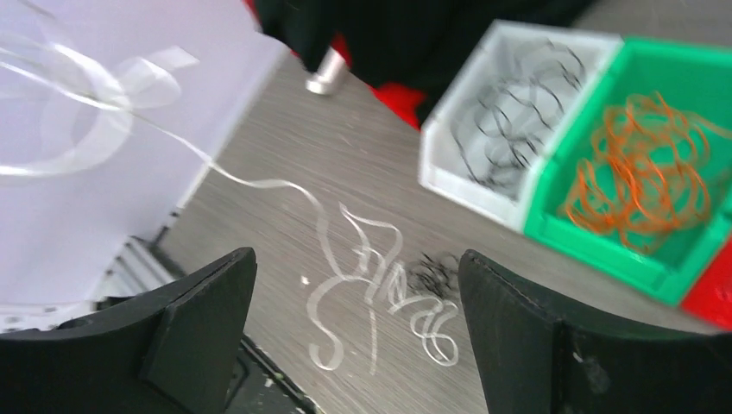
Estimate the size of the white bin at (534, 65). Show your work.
Real size ≈ 18.8 cm
Opposite edges: (459, 203), (552, 27)
Size in the image = √((552 - 459)² + (203 - 27)²) = 199 px
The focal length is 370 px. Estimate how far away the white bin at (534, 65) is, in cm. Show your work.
Depth = focal length · real size / size in the image = 370 · 18.8 / 199 = 35.0 cm
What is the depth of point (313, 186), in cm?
52.8
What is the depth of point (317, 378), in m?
0.41
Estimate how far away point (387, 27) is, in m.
0.35
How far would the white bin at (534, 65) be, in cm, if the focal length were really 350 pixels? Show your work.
Depth = focal length · real size / size in the image = 350 · 18.8 / 199 = 33.1 cm
